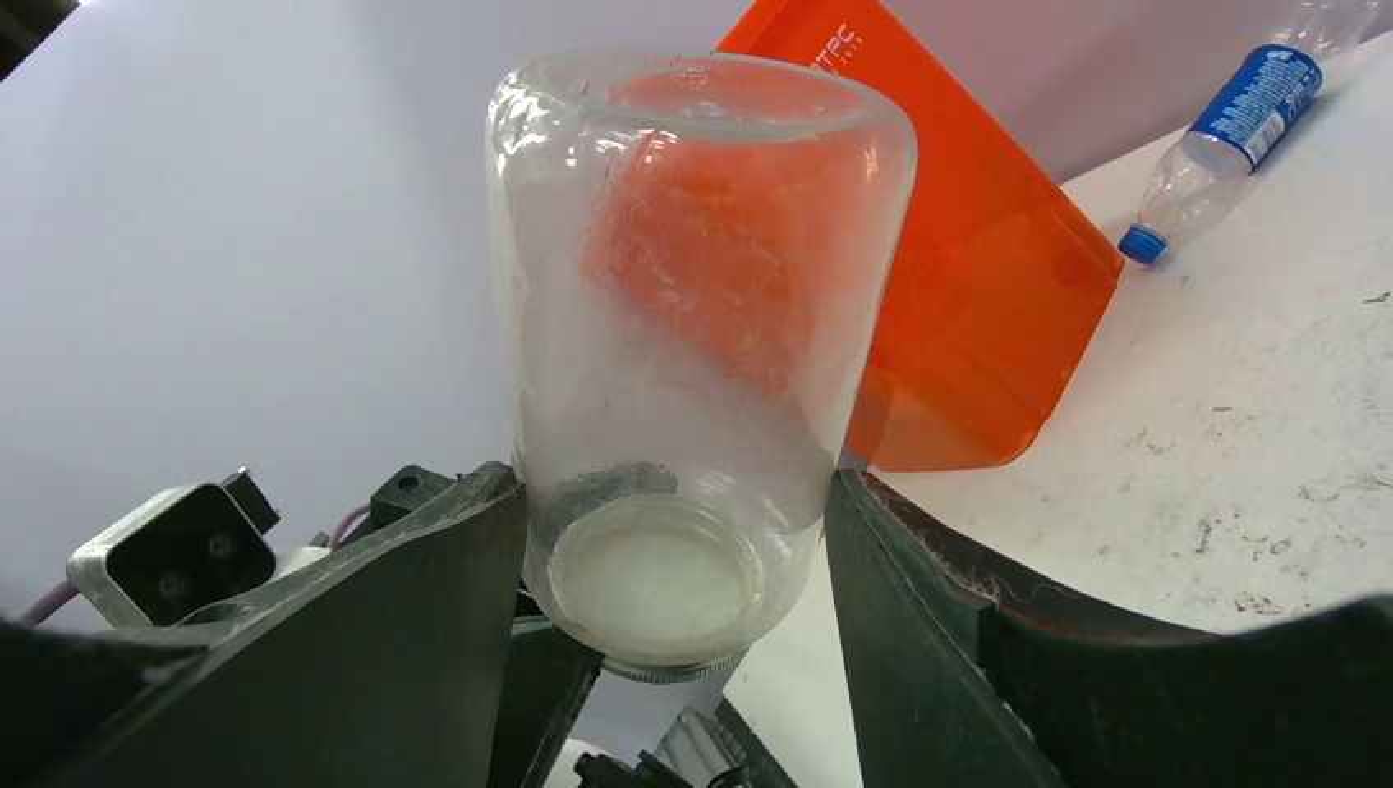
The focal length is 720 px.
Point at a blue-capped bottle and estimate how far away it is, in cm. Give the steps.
Position in the image: (1206, 164)
Edge pixels: (1214, 97), (1274, 144)
Apparent size = √((1274 - 1214)² + (144 - 97)²) = 76 px
True size ≈ 5.5 cm
Distance from the camera = focal length × true size / apparent size = 720 × 5.5 / 76 = 52.1 cm
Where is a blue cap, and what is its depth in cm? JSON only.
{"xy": [1144, 242], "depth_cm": 56.1}
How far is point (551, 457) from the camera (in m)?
0.122
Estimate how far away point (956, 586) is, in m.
0.084
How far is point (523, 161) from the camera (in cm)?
10.1
